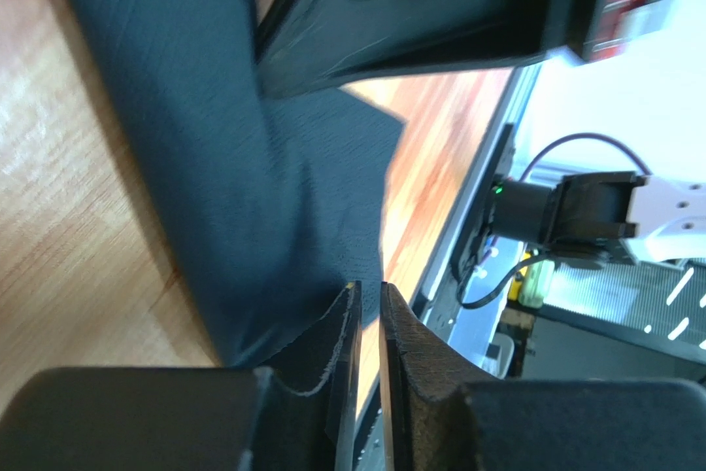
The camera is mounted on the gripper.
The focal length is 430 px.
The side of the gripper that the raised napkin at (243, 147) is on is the left.
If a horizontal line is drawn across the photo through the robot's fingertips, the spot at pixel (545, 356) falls below it.
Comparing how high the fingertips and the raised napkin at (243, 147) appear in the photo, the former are lower.
